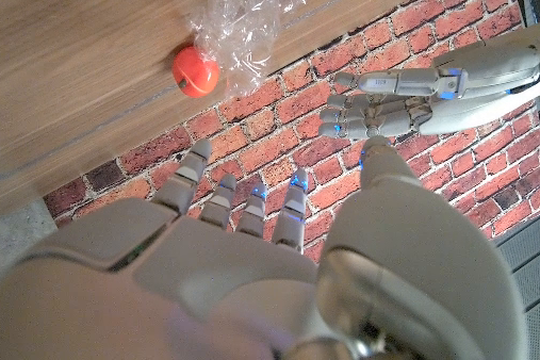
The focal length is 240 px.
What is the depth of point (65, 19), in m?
0.177
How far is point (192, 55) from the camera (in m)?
0.291
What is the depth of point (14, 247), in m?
0.563
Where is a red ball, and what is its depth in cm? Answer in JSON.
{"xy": [195, 71], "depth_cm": 29.3}
